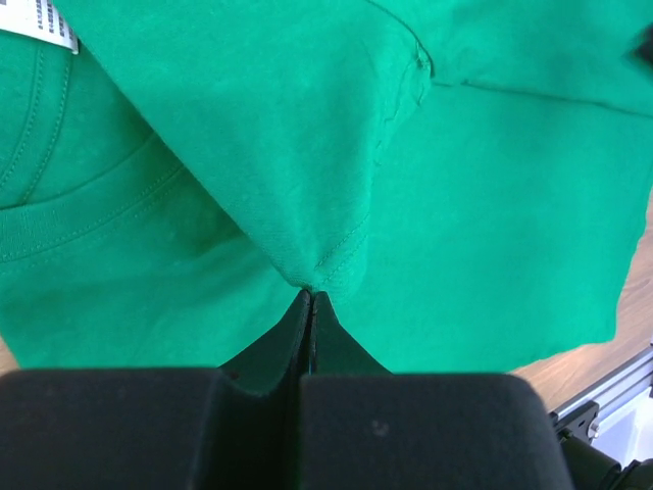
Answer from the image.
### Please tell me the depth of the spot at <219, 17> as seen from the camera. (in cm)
about 17.1 cm

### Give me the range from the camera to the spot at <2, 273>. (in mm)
about 147 mm

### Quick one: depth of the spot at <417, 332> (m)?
about 0.299 m

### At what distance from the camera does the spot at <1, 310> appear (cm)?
about 14.5 cm

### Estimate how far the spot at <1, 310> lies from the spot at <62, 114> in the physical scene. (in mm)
about 77 mm

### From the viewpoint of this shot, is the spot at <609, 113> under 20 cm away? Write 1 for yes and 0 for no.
0

